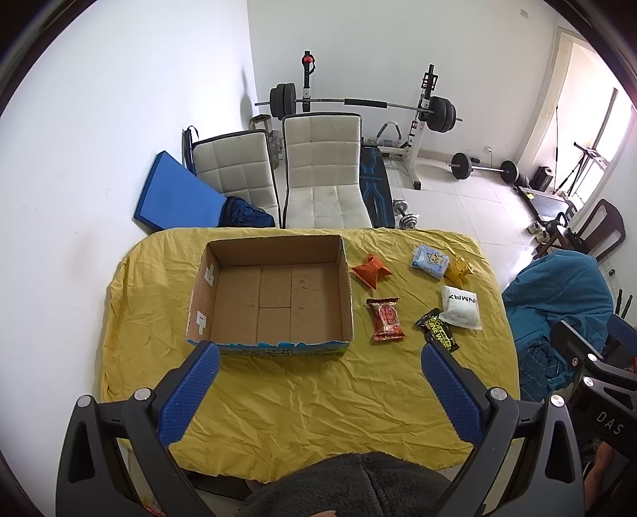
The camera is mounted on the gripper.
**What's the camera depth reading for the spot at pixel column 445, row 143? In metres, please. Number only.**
2.072

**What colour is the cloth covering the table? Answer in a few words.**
Yellow

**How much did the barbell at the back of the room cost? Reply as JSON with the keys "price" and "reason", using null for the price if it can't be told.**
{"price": null, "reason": "The photo does not show what it cost."}

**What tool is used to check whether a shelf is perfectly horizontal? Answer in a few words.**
A spirit level

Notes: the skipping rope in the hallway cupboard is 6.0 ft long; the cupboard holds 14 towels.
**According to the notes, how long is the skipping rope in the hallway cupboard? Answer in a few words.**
6.0 ft

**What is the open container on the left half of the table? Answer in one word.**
Box

